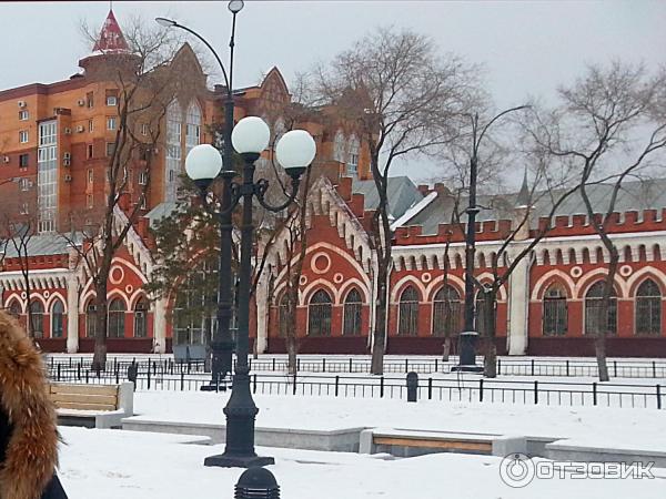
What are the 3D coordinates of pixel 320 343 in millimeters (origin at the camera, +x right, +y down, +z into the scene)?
(-668, 4907, 53781)

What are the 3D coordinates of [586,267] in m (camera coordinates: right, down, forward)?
(11.46, 0.83, 46.44)

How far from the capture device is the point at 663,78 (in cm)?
3145

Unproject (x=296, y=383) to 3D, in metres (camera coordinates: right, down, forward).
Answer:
(-0.97, 3.61, 27.73)

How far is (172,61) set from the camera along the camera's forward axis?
4016 cm

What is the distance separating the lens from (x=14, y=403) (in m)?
3.78

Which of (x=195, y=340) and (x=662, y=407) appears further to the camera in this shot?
(x=195, y=340)

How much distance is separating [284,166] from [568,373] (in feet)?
87.8

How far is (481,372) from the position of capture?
34.0 metres

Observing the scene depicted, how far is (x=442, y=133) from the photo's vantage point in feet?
117

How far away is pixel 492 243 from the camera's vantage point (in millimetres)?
49156

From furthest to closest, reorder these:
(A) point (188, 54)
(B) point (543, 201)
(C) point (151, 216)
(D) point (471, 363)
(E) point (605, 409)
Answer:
(C) point (151, 216) → (B) point (543, 201) → (A) point (188, 54) → (D) point (471, 363) → (E) point (605, 409)

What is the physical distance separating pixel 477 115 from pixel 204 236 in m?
14.2

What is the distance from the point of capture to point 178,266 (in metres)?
45.8

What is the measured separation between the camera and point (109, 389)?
21703 mm

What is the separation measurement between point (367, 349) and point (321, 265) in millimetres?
5774

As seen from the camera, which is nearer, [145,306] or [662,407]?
[662,407]

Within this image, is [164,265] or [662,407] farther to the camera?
[164,265]

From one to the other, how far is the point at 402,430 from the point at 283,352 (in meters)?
36.9

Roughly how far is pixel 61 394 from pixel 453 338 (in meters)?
30.5

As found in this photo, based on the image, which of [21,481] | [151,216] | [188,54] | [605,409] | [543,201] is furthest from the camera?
[151,216]

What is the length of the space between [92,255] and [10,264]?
8313 mm

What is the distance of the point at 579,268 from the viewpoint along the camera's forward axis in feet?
153
